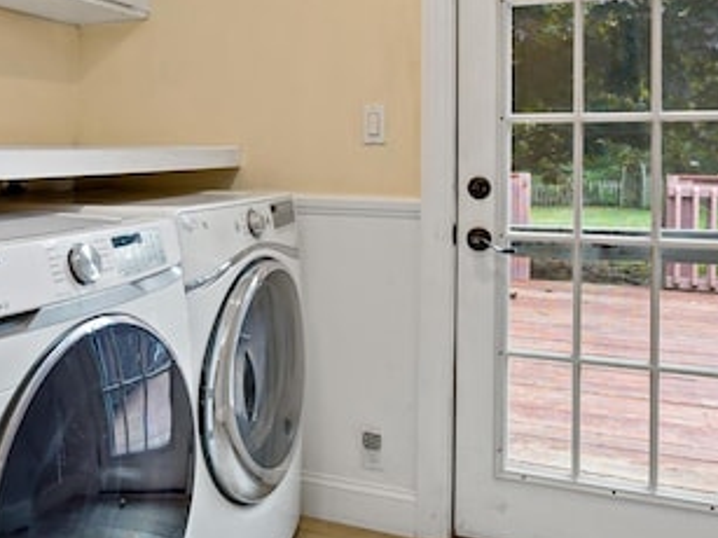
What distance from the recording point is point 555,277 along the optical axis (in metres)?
2.16

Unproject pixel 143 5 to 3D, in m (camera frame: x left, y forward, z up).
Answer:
(0.71, 2.36, 0.87)

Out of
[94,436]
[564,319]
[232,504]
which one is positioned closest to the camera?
[94,436]

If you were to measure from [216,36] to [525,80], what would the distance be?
3.19 ft

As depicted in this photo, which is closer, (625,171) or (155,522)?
(155,522)

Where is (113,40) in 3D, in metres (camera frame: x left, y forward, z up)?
(0.85, 2.45, 0.79)

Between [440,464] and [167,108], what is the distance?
1398 mm

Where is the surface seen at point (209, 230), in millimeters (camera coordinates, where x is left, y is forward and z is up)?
(343, 1684, 89)

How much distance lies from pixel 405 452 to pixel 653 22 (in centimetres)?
137

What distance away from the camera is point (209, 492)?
5.52ft

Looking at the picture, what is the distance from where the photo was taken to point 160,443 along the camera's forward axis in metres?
1.40

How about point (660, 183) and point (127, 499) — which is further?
point (660, 183)

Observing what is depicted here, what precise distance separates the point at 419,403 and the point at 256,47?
3.90 ft

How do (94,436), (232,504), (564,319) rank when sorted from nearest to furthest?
(94,436) < (232,504) < (564,319)

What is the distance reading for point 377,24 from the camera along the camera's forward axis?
217 centimetres

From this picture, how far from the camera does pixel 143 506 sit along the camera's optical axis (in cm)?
137

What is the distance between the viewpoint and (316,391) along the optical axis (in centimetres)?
234

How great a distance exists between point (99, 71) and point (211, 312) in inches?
49.9

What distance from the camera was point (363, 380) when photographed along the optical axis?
7.56 ft

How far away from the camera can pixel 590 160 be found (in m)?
2.10

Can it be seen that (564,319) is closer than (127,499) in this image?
No

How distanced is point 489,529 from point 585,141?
1.12 metres

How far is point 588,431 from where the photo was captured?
219 centimetres
